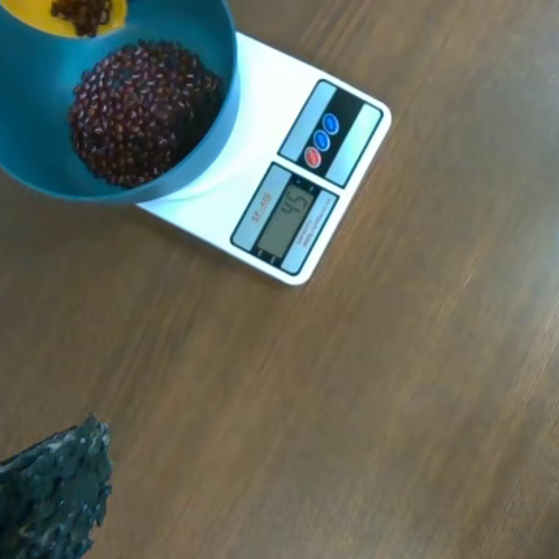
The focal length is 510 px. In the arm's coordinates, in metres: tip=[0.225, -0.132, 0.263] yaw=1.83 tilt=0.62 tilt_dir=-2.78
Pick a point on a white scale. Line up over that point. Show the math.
White scale: pixel (275, 188)
Spot straight below the gripper: (375, 387)
Error right in the image ≈ -0.073 m
Error up in the image ≈ 0.141 m
Image right, in the arm's axes = (cos(yaw), sin(yaw)) = (cos(1.83), sin(1.83)) = (-0.256, 0.967)
Image up, in the arm's axes = (-sin(yaw), cos(yaw)) = (-0.967, -0.256)
Move = error right × image right + error up × image up = -0.073 × (-0.256, 0.967) + 0.141 × (-0.967, -0.256) = (-0.118, -0.107) m
Target = tip + move = (0.225, -0.132) + (-0.118, -0.107) = (0.107, -0.239) m
Distance to move = √((-0.118)² + (-0.107)²) = 0.159 m
Already lined up (within 0.02 m)? 0.159 ≥ 0.02, so no
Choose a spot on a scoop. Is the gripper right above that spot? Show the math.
Scoop: pixel (61, 25)
Spot straight below the gripper: (375, 387)
Error right in the image ≈ -0.197 m
Error up in the image ≈ 0.225 m
Image right, in the arm's axes = (cos(yaw), sin(yaw)) = (cos(1.83), sin(1.83)) = (-0.256, 0.967)
Image up, in the arm's axes = (-sin(yaw), cos(yaw)) = (-0.967, -0.256)
Move = error right × image right + error up × image up = -0.197 × (-0.256, 0.967) + 0.225 × (-0.967, -0.256) = (-0.167, -0.248) m
Target = tip + move = (0.225, -0.132) + (-0.167, -0.248) = (0.058, -0.380) m
Distance to move = √((-0.167)² + (-0.248)²) = 0.299 m
Lined up (within 0.02 m)? 0.299 ≥ 0.02, so no
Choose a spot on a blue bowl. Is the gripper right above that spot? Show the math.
Blue bowl: pixel (27, 64)
Spot straight below the gripper: (375, 387)
Error right in the image ≈ -0.233 m
Error up in the image ≈ 0.212 m
Image right, in the arm's axes = (cos(yaw), sin(yaw)) = (cos(1.83), sin(1.83)) = (-0.256, 0.967)
Image up, in the arm's axes = (-sin(yaw), cos(yaw)) = (-0.967, -0.256)
Move = error right × image right + error up × image up = -0.233 × (-0.256, 0.967) + 0.212 × (-0.967, -0.256) = (-0.145, -0.280) m
Target = tip + move = (0.225, -0.132) + (-0.145, -0.280) = (0.080, -0.412) m
Distance to move = √((-0.145)² + (-0.280)²) = 0.315 m
Lined up (within 0.02 m)? 0.315 ≥ 0.02, so no
